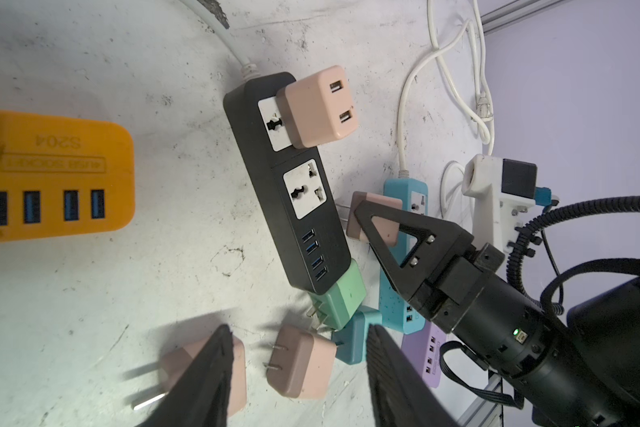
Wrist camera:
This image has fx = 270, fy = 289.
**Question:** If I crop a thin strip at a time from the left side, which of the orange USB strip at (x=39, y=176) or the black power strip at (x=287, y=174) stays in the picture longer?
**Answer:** the black power strip

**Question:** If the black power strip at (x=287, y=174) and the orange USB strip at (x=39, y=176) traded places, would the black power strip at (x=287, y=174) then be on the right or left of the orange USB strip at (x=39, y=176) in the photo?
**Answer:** left

